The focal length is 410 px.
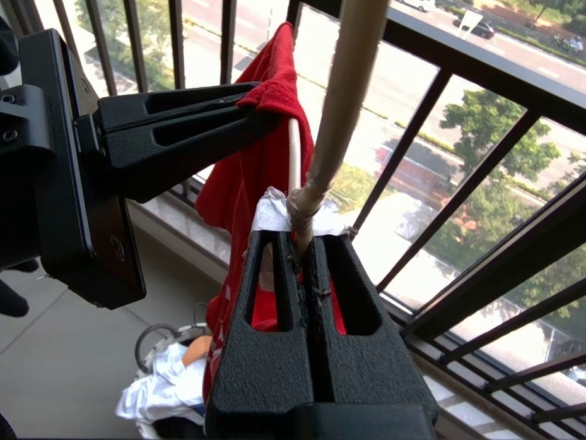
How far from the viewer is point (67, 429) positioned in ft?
3.640

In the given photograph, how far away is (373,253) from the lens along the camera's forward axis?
3.307 feet

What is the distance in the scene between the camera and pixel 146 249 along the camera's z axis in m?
1.383

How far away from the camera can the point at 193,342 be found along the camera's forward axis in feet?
3.323

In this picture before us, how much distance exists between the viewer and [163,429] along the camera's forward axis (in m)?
0.942

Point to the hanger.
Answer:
[303,206]

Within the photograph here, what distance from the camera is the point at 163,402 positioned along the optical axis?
0.916 m
